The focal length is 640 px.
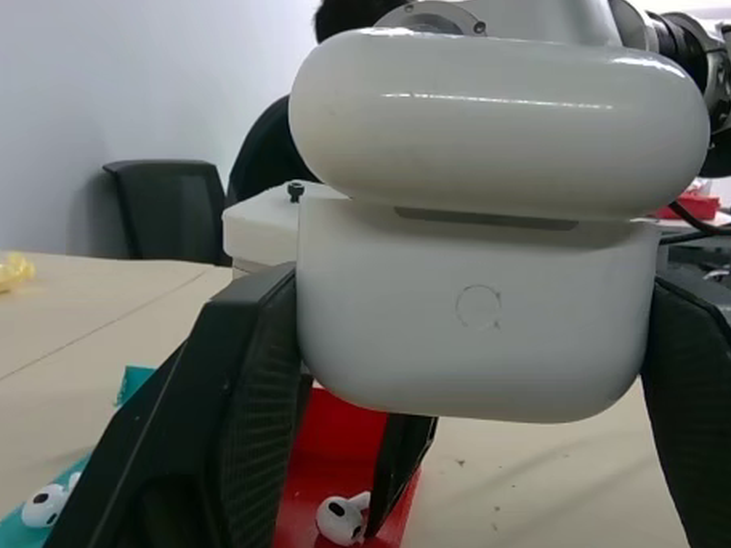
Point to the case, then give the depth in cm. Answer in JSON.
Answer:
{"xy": [496, 260], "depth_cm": 8.2}

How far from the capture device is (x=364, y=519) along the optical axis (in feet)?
0.82

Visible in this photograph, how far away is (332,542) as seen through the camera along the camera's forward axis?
0.804 ft

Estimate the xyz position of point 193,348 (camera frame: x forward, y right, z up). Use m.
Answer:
(0.074, -0.019, -0.008)

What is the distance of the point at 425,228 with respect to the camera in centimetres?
8.3

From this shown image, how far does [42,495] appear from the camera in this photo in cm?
25.3

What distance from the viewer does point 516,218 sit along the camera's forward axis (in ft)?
0.27

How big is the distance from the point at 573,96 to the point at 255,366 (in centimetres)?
4.8

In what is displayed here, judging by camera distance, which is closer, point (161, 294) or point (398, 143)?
point (398, 143)

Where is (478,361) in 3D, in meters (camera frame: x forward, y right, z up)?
(0.084, 0.015, -0.012)

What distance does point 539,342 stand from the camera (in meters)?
0.08

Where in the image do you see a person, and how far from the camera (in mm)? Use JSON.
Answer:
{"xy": [353, 10], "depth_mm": 1213}

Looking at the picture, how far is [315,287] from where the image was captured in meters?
0.09

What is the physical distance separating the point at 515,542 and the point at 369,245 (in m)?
0.21

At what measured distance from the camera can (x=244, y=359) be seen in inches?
2.82

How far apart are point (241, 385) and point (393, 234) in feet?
0.09

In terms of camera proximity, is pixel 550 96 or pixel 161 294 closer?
pixel 550 96

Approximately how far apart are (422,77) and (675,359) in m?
0.05
